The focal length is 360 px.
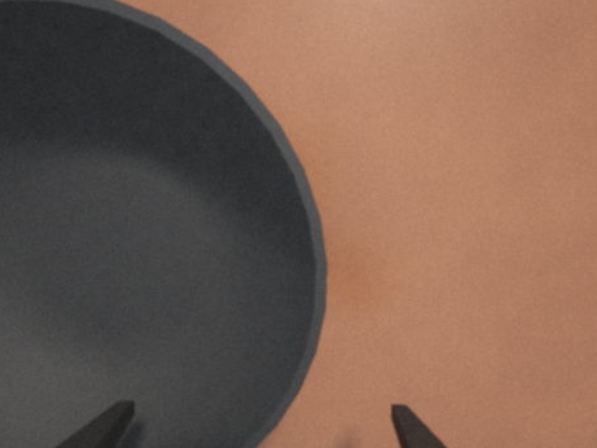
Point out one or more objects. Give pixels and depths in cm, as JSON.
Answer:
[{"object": "bowl", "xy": [131, 240], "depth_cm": 12.6}]

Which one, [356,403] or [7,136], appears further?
[356,403]

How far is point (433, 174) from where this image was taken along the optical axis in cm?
12.3

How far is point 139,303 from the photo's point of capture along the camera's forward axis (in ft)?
0.425

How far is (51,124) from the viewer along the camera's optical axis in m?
0.116

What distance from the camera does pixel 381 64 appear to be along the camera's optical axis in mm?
118

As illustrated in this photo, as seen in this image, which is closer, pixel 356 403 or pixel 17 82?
pixel 17 82

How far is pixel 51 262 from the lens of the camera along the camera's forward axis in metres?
0.128

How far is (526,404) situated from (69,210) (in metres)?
0.179

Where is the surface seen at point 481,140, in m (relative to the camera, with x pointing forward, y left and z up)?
(0.121, -0.061, 0.028)

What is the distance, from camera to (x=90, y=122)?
4.60 inches

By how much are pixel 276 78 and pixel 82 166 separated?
7.1 cm

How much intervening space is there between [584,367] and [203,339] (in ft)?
0.456

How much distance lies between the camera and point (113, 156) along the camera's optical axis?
122 millimetres

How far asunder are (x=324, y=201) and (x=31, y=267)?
0.104 m

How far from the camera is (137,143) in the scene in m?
0.121

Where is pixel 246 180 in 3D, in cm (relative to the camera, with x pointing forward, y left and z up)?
(11.1, 1.6, 1.3)
